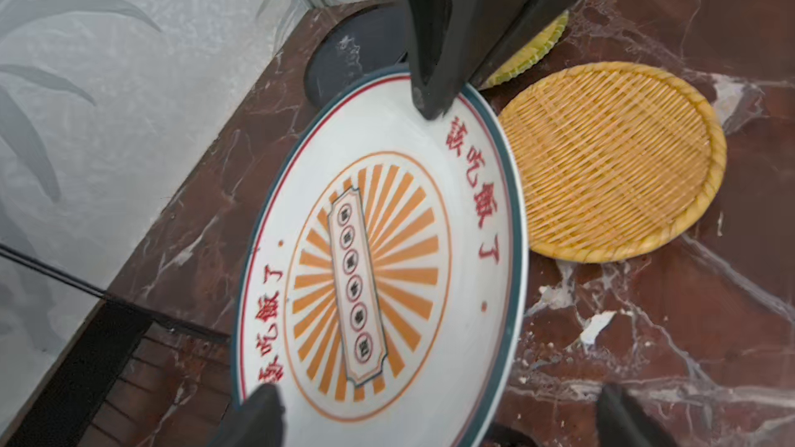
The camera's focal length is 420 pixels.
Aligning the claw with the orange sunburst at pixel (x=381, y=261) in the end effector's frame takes 26 millimetres to the left and 30 millimetres down.
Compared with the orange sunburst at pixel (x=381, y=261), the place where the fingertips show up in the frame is lower.
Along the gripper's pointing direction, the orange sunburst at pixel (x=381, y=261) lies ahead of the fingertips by 85 millimetres.
